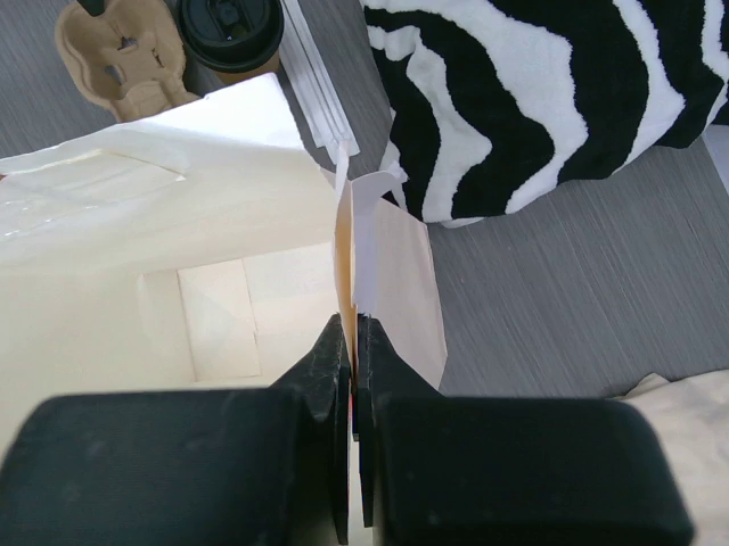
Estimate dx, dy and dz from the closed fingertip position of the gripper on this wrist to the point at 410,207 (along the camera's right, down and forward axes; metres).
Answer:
(0.047, -0.083, 0.299)

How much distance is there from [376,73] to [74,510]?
0.50 metres

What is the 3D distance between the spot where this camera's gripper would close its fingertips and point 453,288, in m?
0.35

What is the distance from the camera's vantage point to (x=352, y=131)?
0.47 m

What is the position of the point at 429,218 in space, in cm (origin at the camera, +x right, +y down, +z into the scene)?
(6.2, -5.3, 43.8)

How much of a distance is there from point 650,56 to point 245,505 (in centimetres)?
42.0

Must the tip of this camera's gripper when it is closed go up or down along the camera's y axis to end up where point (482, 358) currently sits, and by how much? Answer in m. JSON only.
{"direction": "down", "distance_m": 0.077}

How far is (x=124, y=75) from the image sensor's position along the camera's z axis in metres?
0.45

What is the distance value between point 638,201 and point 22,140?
2.170 ft

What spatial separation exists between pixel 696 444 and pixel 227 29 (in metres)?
0.62

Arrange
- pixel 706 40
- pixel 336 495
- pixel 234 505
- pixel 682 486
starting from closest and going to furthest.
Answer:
pixel 234 505 → pixel 336 495 → pixel 706 40 → pixel 682 486

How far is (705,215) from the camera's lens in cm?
51.3

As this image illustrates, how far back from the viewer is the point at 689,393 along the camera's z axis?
0.50 m

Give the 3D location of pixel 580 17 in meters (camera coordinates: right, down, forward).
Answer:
(0.158, -0.188, 0.326)

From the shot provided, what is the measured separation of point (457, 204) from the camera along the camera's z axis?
1.377ft

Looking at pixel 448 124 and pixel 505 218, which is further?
pixel 505 218

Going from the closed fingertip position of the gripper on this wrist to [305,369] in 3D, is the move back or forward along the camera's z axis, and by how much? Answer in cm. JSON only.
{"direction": "back", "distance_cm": 5.4}

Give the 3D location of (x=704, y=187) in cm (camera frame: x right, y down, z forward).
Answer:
(39.3, -10.0, 51.3)

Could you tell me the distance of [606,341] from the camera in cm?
50.3

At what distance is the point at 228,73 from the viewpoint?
385 mm

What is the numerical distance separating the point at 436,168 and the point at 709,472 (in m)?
0.44

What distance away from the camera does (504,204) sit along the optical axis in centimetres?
40.1

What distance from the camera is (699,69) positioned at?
1.131 feet

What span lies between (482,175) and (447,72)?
9.2 centimetres

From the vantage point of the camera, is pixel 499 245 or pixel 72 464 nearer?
pixel 72 464

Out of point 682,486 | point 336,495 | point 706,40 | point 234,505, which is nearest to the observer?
point 234,505

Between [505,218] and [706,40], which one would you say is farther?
[505,218]
